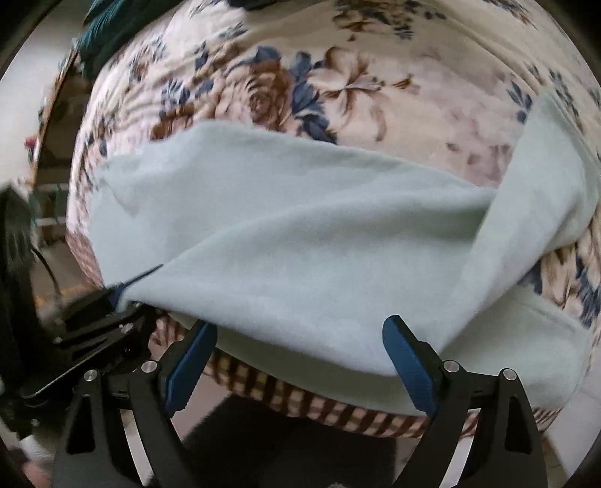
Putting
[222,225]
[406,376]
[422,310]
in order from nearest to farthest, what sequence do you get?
1. [406,376]
2. [422,310]
3. [222,225]

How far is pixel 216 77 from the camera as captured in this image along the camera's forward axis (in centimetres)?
21.6

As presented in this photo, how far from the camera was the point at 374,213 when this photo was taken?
0.478 ft

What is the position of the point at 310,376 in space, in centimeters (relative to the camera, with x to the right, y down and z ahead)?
(1.0, 9.3, 15.9)

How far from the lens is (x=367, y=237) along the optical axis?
0.151 metres

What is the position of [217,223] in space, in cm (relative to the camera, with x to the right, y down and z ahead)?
(-7.0, -2.8, 19.0)

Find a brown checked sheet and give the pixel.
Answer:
(338, 409)

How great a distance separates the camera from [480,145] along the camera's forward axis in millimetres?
129

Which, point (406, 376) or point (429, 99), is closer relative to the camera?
point (406, 376)

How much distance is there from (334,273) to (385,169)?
88 millimetres

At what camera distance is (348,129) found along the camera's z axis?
17.3 cm

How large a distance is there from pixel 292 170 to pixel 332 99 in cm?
8.2

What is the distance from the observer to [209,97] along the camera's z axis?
22.3 centimetres

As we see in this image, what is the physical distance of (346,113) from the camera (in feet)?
0.563

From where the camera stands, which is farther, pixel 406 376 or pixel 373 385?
pixel 373 385

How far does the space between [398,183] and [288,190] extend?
0.281ft

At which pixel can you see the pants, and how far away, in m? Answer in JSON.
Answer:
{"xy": [300, 233], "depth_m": 0.155}

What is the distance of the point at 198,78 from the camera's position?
0.224 meters

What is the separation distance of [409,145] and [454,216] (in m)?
0.069
